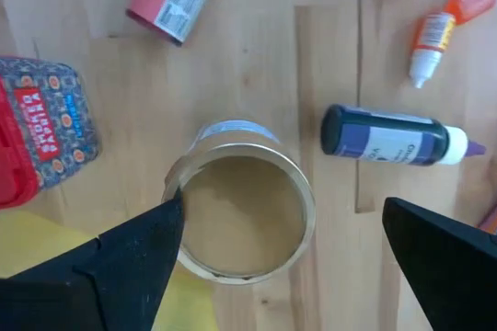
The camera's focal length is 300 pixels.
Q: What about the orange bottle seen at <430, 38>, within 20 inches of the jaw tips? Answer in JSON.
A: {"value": true}
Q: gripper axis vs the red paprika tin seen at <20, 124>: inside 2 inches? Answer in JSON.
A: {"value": false}
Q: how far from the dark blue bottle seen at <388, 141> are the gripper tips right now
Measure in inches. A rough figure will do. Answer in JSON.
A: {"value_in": 4}
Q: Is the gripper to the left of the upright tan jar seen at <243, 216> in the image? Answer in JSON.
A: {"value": false}
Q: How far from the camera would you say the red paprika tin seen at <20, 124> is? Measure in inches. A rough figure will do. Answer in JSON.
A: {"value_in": 5}
